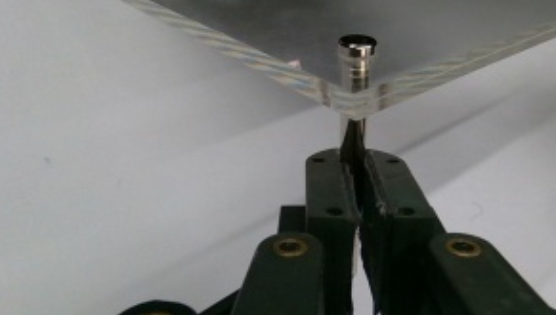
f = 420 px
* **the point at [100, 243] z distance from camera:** 0.176 meters
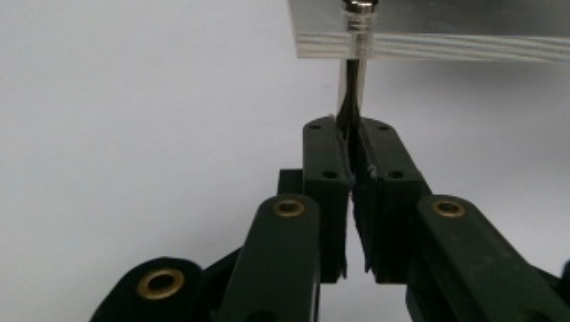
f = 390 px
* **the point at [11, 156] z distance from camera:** 0.175 meters
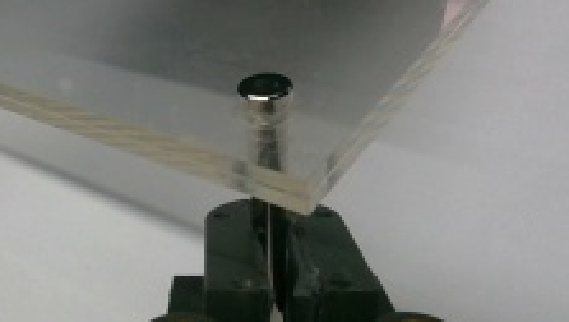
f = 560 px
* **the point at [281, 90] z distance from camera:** 0.081 meters
